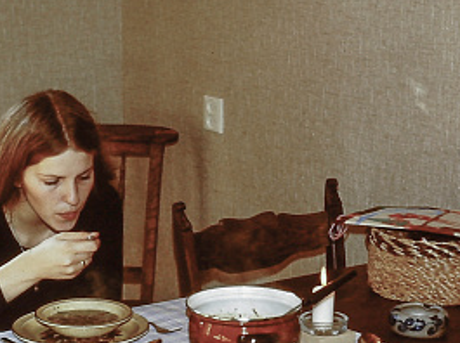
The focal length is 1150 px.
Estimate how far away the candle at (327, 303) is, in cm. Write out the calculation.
Endpoints: (323, 266), (323, 326)
Actual span ≈ 10.1 cm
Apparent span = 326 − 266 = 60 px
Distance = focal length × actual span / apparent span = 1150 × 10.1 / 60 = 193.6 cm
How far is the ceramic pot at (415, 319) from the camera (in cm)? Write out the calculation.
Endpoints: (389, 320), (448, 320)
Actual span ≈ 10.2 cm
Apparent span = 448 − 389 = 59 px
Distance = focal length × actual span / apparent span = 1150 × 10.2 / 59 = 198.8 cm
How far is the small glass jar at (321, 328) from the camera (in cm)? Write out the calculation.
Endpoints: (300, 323), (348, 323)
Actual span ≈ 8.0 cm
Apparent span = 348 − 300 = 48 px
Distance = focal length × actual span / apparent span = 1150 × 8.0 / 48 = 191.7 cm
